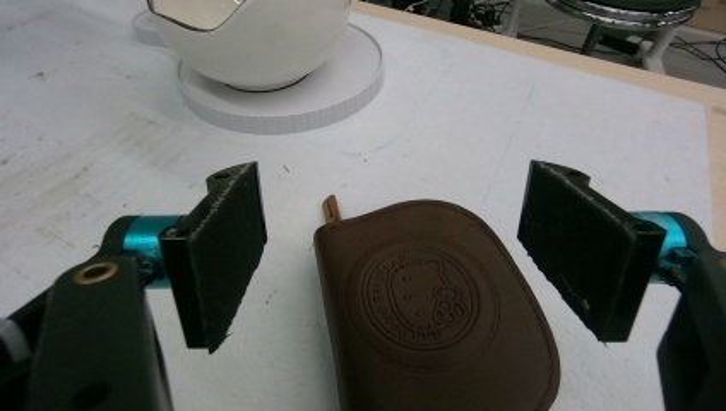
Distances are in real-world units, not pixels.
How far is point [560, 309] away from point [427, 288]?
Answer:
around 73 mm
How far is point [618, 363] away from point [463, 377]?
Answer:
around 81 mm
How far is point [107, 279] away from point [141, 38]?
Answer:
around 364 mm
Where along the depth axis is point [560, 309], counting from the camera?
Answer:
around 174 mm
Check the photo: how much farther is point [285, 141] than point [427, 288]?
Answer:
around 105 mm
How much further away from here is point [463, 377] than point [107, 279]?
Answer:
around 62 mm
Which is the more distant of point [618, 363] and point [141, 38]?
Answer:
point [141, 38]
